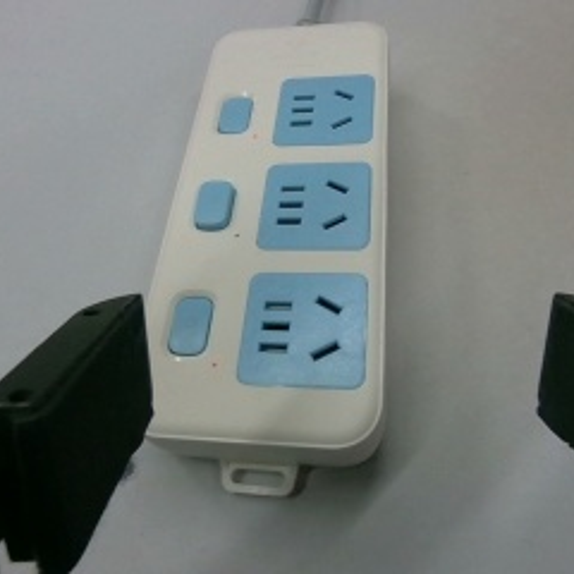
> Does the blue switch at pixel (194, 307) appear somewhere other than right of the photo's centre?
yes
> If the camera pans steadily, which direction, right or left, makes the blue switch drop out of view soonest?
right
